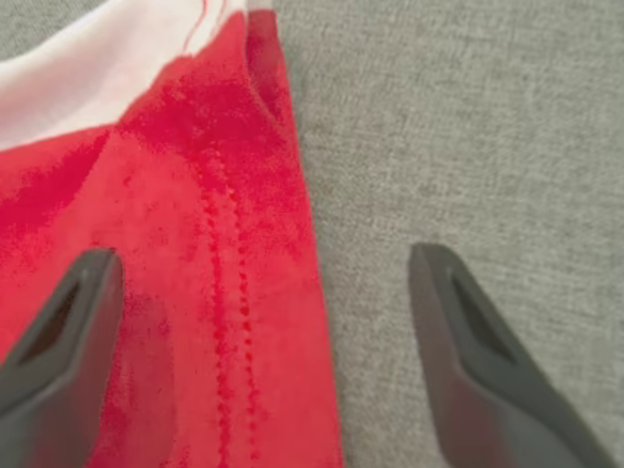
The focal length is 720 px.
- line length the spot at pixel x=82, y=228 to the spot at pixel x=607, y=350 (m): 0.089
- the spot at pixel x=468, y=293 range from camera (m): 0.095
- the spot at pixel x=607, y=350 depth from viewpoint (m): 0.121
